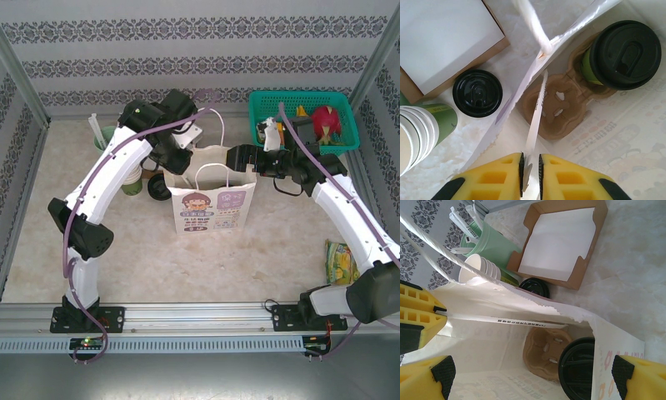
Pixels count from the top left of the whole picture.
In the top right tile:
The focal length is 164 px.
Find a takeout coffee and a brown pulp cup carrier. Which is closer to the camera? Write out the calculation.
Takeout coffee: at (624, 54), depth ≈ 19.9 cm
Brown pulp cup carrier: at (560, 112), depth ≈ 33.3 cm
Depths: 19.9 < 33.3
Closer: takeout coffee
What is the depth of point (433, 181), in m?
0.368
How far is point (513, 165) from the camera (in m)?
0.075
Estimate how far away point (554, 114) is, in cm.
33.6
